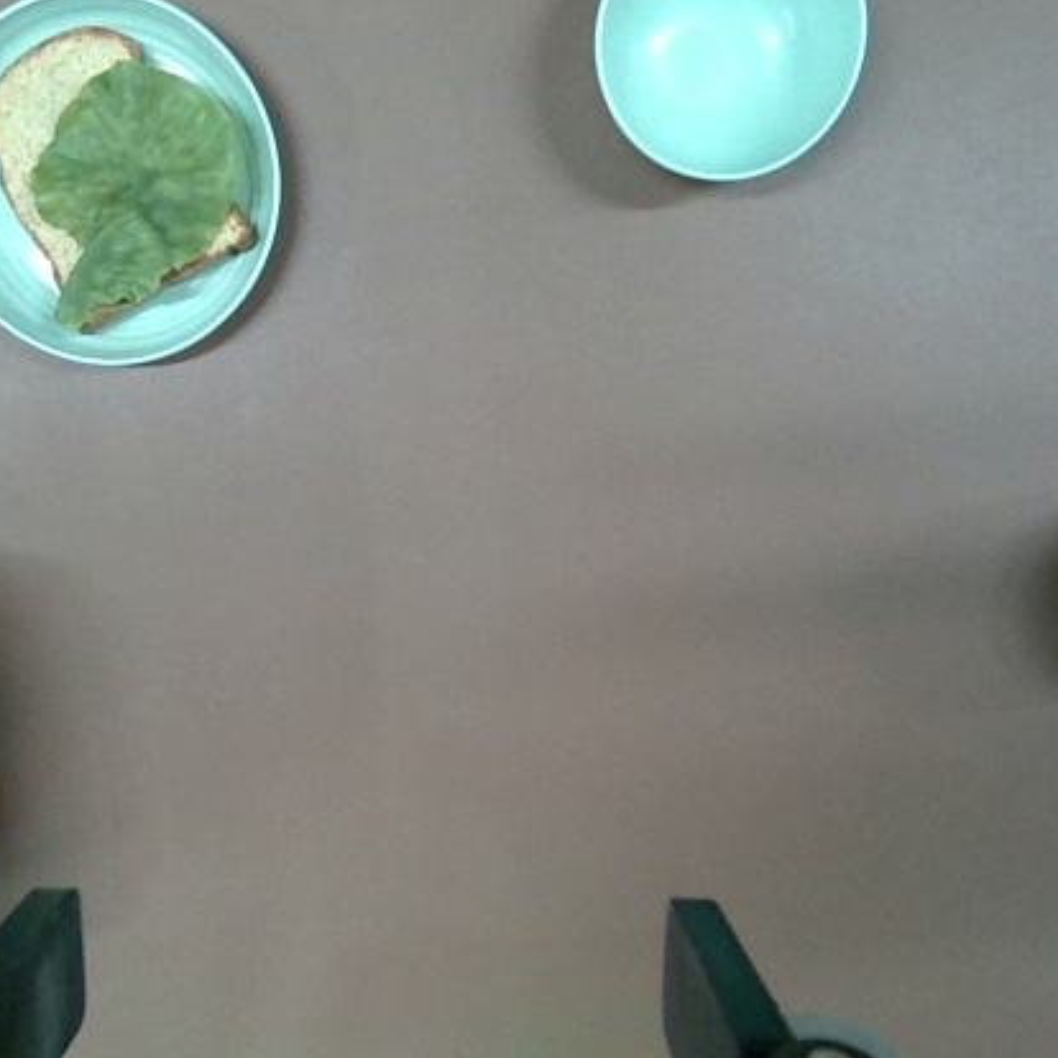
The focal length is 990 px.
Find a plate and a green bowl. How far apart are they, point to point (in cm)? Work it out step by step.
Plate: at (1, 267), depth ≈ 56.4 cm
Green bowl: at (727, 54), depth ≈ 53.2 cm
Difference across the image ≈ 42.0 cm
Depth difference = 56.4 - 53.2 = 3.2 cm
Straight-line distance = sqrt(difference across the image^2 + depth difference^2) = sqrt(42.0^2 + 3.2^2) = 42.1 cm
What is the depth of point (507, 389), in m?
0.585
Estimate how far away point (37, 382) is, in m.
0.594
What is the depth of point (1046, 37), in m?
0.535
